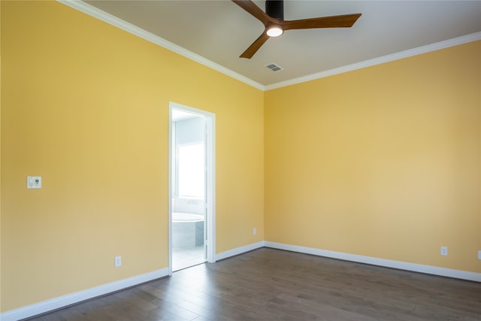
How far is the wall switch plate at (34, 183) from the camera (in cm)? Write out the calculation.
Endpoints: (26, 182), (41, 182)
Real size ≈ 14.4 cm
Size in the image = 41 - 26 = 15 px
Focal length ≈ 280 px
Distance = focal length · real size / size in the image = 280 · 14.4 / 15 = 268.8 cm
